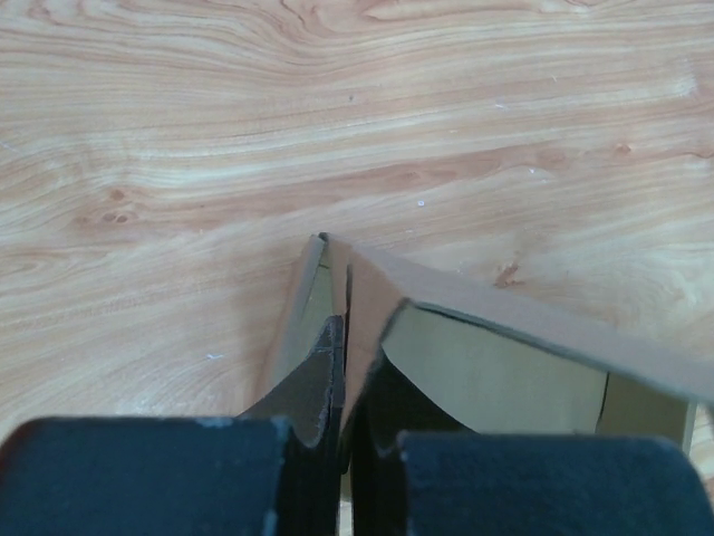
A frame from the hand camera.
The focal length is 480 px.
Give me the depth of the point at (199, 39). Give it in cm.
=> It's about 23.5cm away.
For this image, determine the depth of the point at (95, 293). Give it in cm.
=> 20.9cm.
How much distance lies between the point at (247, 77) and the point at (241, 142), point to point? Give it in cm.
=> Best guess: 3.4cm.
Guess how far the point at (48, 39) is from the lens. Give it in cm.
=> 21.9cm from the camera.
